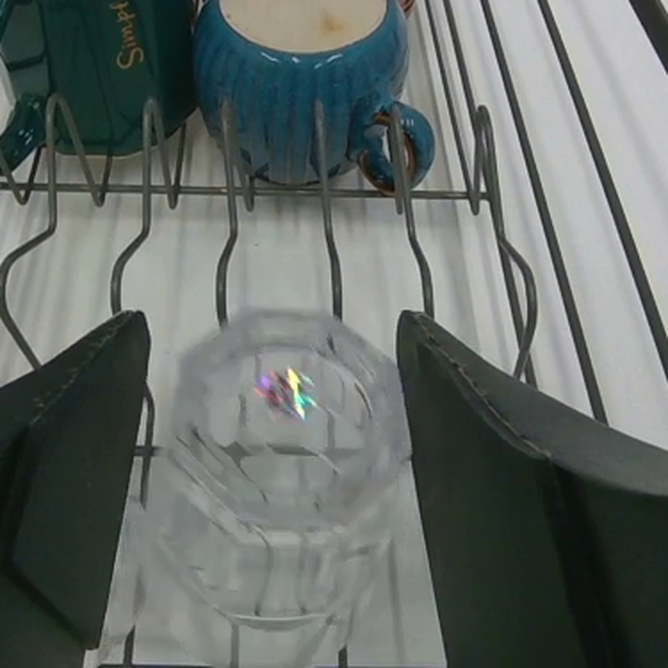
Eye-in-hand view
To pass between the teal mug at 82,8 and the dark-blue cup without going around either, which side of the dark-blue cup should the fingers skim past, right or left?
left

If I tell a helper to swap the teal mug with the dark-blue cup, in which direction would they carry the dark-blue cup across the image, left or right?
left

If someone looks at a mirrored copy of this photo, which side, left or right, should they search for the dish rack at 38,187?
right

